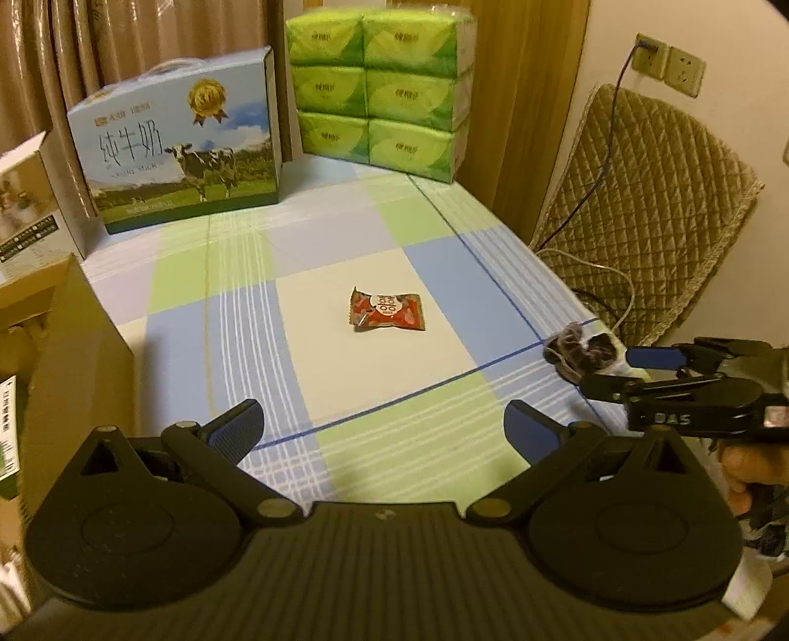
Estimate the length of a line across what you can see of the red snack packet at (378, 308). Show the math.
Physical size ≈ 6.8 cm
Edge pixels: (350, 308), (422, 310)
Size in the image = √((422 − 350)² + (310 − 308)²) = 72 px
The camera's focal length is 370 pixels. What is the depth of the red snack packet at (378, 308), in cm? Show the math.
Depth = focal length × physical size / size in the image = 370 × 6.8 / 72 = 34.9 cm
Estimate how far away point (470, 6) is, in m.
0.463
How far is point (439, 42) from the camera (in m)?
0.361
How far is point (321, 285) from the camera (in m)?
0.369
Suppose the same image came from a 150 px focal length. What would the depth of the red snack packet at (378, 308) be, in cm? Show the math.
Depth = focal length × physical size / size in the image = 150 × 6.8 / 72 = 14.2 cm
